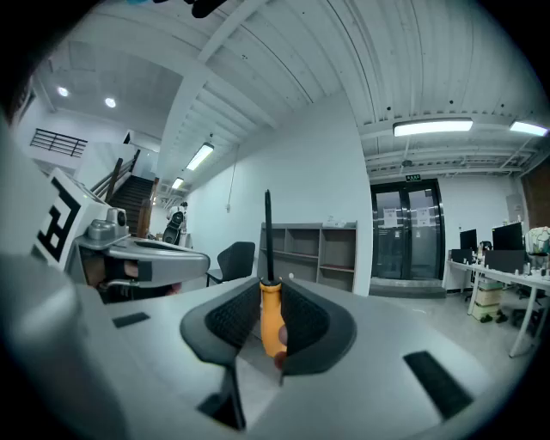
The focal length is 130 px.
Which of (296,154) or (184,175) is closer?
(296,154)

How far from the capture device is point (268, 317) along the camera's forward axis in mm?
96

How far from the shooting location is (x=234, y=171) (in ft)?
7.30

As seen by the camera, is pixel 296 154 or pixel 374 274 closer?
pixel 296 154

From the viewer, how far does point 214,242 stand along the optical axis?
2276 mm

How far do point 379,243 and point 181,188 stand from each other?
6.59m

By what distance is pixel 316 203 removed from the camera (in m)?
1.09

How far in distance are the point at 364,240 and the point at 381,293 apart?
8.543ft

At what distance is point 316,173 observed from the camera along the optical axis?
1140 mm

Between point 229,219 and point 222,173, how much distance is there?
1.19 metres

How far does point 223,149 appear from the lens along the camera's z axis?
2518mm

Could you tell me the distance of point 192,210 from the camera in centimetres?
364.6

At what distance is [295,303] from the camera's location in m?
0.08

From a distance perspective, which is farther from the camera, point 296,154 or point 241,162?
point 241,162

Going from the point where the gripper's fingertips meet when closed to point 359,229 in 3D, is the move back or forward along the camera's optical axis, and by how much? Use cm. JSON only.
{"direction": "forward", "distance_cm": 72.4}

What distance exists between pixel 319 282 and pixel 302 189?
82.8cm

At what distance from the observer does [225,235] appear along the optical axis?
2.03 metres

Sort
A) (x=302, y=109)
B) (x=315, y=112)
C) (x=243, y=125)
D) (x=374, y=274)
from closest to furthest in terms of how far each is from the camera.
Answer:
(x=315, y=112)
(x=302, y=109)
(x=243, y=125)
(x=374, y=274)

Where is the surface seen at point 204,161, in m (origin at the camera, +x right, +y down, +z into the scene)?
(-1.785, -1.409, 2.981)

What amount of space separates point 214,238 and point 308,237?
6.117 feet

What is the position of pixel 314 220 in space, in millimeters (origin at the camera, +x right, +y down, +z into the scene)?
(359, 35, 1077)

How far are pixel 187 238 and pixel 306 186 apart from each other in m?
3.95

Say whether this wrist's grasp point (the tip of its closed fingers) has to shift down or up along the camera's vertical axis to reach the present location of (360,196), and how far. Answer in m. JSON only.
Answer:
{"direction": "up", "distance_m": 0.203}

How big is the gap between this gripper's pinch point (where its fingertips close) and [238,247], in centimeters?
117.4

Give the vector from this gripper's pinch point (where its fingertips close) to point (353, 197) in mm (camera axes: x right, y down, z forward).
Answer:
(624, -200, 787)

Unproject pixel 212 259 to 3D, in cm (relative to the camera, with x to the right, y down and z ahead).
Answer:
(-112.9, 81.8, 222.9)

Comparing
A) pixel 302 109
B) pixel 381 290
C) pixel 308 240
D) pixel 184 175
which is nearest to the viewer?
pixel 308 240
